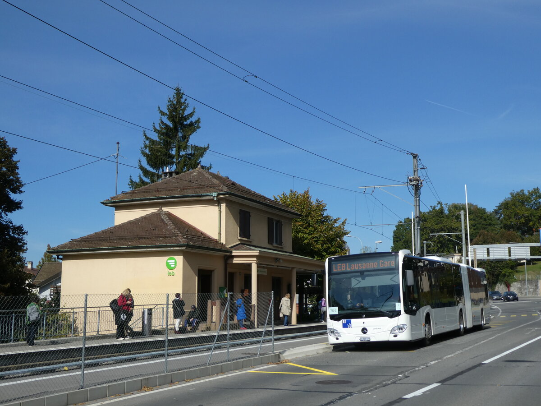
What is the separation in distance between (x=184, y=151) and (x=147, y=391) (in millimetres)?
45443

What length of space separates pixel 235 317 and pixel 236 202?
1022 centimetres

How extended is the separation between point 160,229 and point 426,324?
14.2 m

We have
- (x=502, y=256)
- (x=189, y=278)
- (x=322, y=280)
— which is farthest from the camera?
(x=502, y=256)

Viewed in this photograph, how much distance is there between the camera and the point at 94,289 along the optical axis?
27500 millimetres

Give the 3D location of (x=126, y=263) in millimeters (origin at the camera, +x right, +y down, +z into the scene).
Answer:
(-6791, 2859, 27219)

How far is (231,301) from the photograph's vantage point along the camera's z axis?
20922 mm

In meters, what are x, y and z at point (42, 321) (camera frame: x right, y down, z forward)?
(-5.66, 2.94, 14.33)

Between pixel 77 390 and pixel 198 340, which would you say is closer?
pixel 77 390

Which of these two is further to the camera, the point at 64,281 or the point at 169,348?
the point at 64,281

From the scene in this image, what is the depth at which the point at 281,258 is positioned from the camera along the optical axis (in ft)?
102

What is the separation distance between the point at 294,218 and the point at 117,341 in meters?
25.1

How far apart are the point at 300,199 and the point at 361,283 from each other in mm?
25580

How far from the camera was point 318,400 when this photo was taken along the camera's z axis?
9164 millimetres

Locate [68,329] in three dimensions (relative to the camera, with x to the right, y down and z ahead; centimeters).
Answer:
(-505, 317, 1444)

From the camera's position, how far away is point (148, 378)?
11.0 m

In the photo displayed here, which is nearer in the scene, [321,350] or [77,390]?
[77,390]

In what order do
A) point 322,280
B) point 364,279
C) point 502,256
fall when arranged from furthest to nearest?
point 502,256 → point 322,280 → point 364,279

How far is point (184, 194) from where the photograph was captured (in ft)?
99.9

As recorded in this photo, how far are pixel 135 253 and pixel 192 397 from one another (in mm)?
17940

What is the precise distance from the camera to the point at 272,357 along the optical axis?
14773 mm

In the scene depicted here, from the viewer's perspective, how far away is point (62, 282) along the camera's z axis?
27953 mm

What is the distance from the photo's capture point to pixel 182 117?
55000 millimetres
